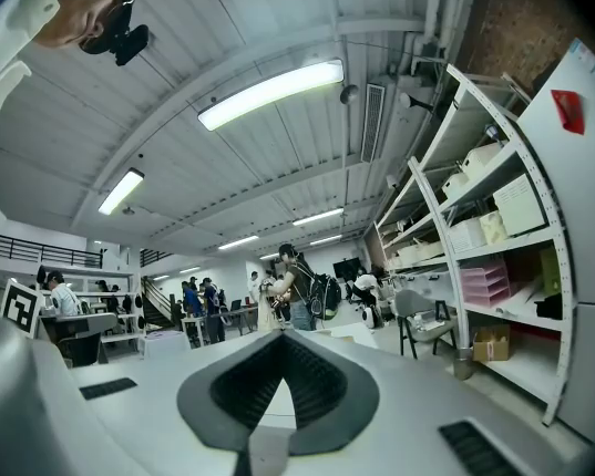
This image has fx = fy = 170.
Which of pixel <328, 245> and pixel <233, 278> is the camera farther from? Tell me briefly.

Pixel <328, 245>, I'd say.

Does pixel <238, 174> fall at a range of less than 100 centimeters from the camera? Return a boolean.

False

How much distance separates the camera from pixel <207, 261>? Tell me briefly.

422 centimeters from the camera.

How far away from the viewer does pixel <267, 149> sit? Answer in a sentence.

Pixel <267, 149> sits about 220 centimeters away.

Who's farther from the camera here, pixel <257, 242> or pixel <313, 99>? Answer in a sentence.

Pixel <257, 242> sits farther back.

